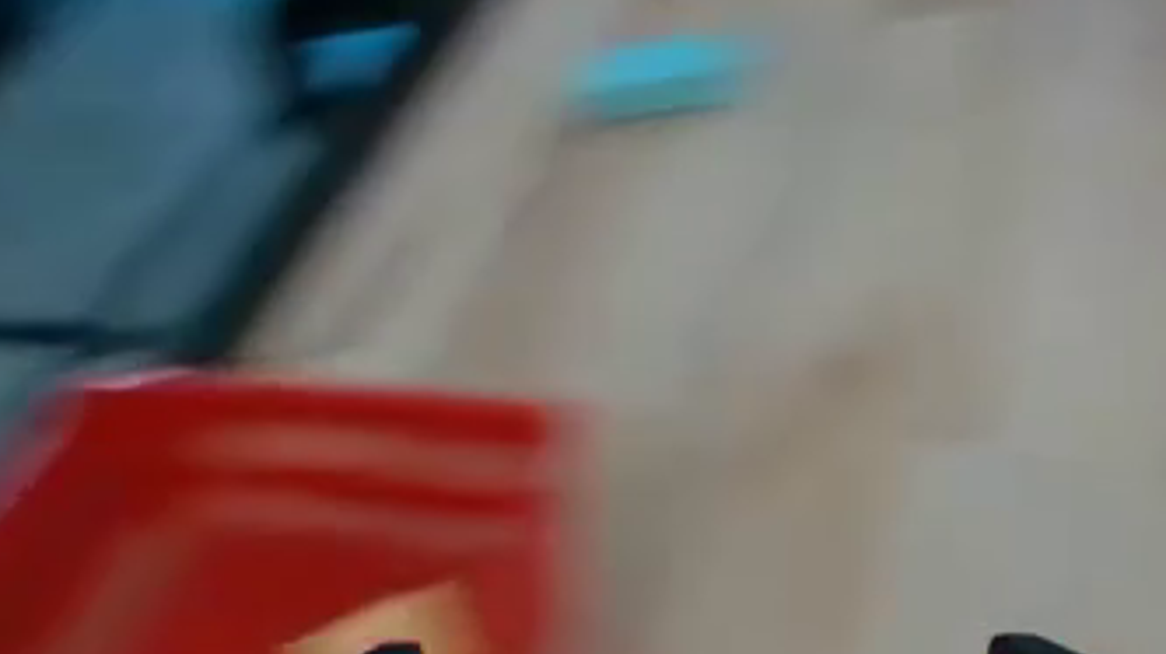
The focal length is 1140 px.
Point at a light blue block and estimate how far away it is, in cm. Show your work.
Position in the image: (677, 75)
Opposite edges: (567, 91), (754, 64)
Size in pixels = sqrt((754 - 567)^2 + (91 - 64)^2) = 189 px
Real size: about 7.2 cm
Distance from the camera = focal length * real size / size in pixels = 1140 * 7.2 / 189 = 43.4 cm
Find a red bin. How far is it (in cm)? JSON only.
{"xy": [225, 529], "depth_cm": 32.3}
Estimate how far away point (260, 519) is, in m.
0.316
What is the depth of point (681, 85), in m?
0.421
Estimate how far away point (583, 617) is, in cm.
28.3
